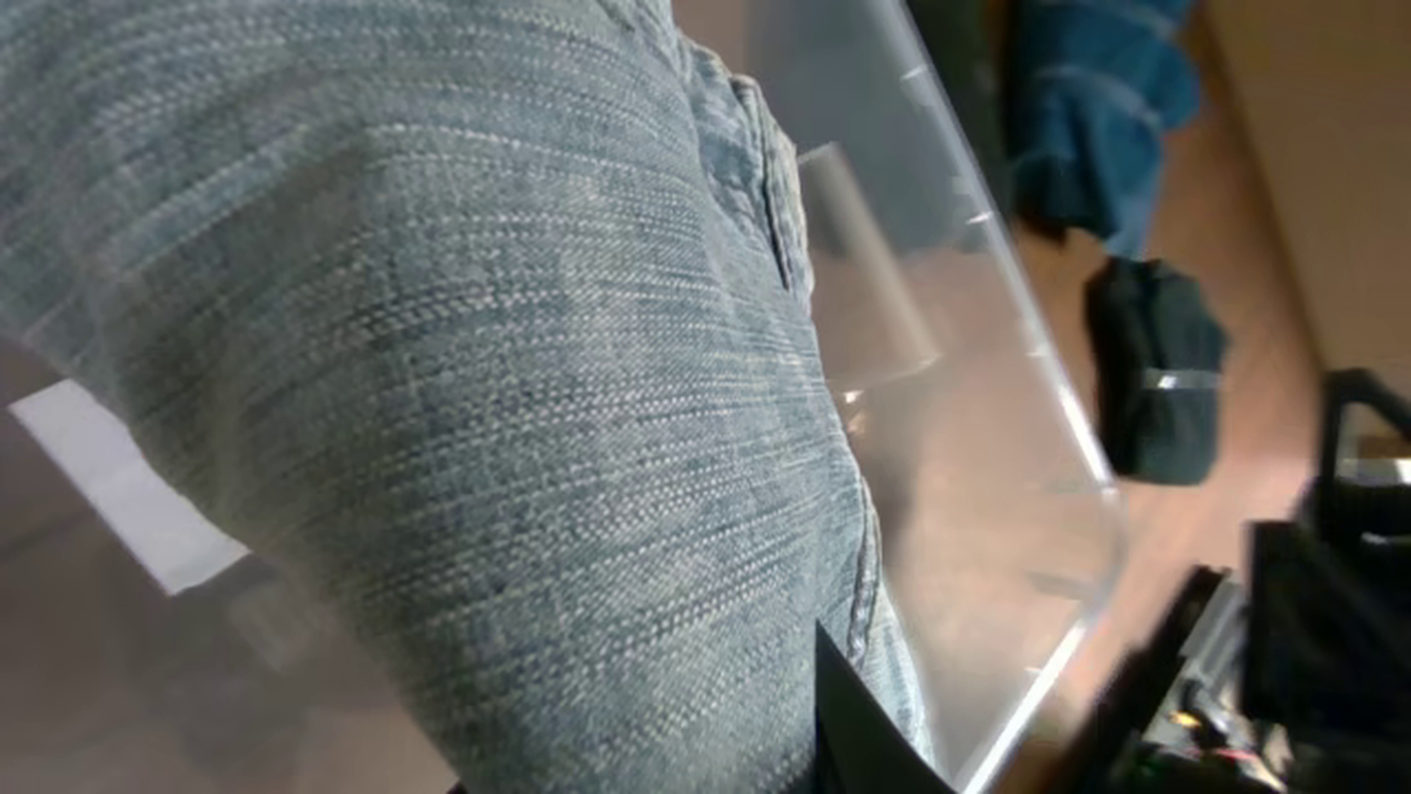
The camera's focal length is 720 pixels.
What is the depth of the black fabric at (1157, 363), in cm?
53.0
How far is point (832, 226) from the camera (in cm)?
38.9
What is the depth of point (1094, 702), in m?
0.466
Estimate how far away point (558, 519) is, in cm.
6.4
